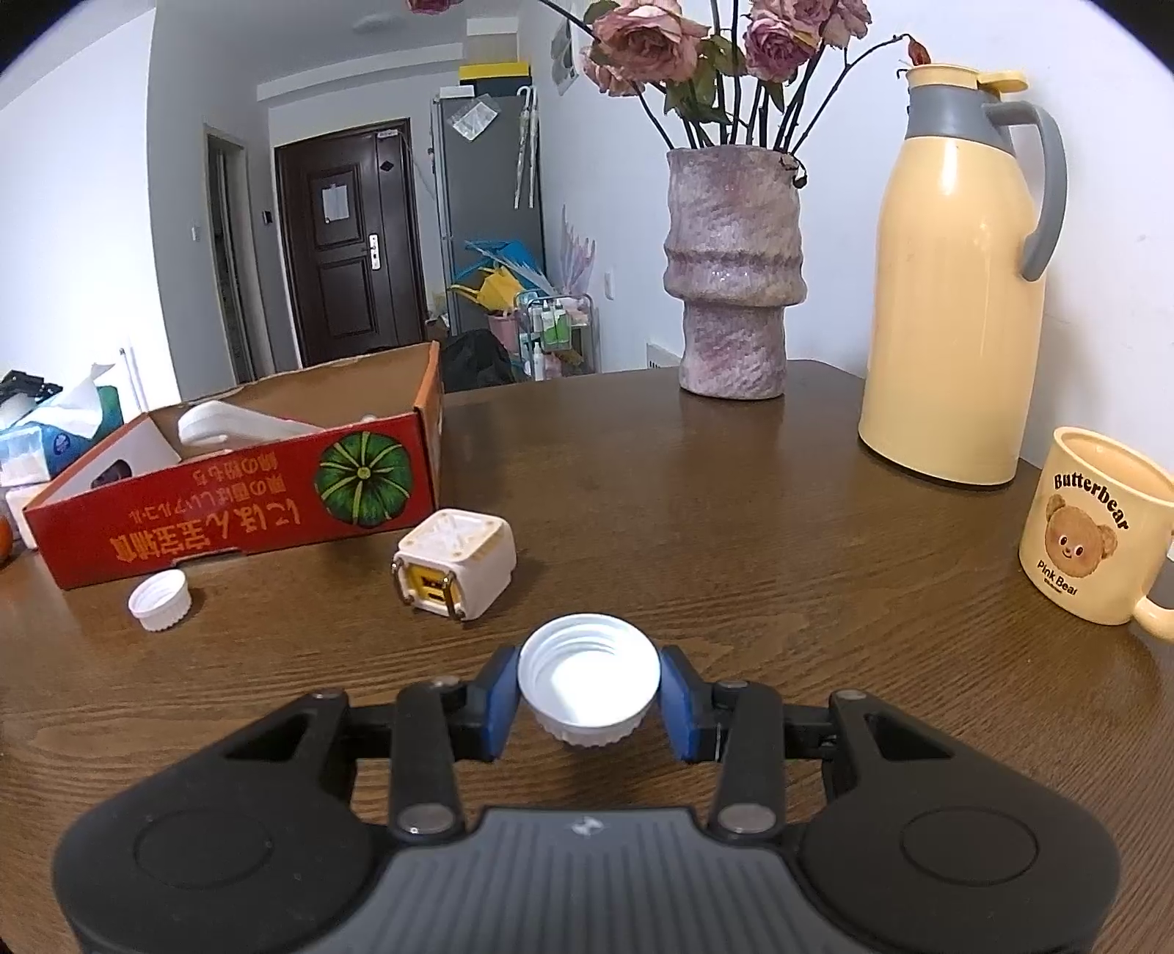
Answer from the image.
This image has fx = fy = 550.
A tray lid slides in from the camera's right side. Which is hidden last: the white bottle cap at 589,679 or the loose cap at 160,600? the loose cap
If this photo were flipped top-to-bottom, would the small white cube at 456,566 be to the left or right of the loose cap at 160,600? right
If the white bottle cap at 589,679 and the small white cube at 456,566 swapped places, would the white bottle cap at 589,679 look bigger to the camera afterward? no
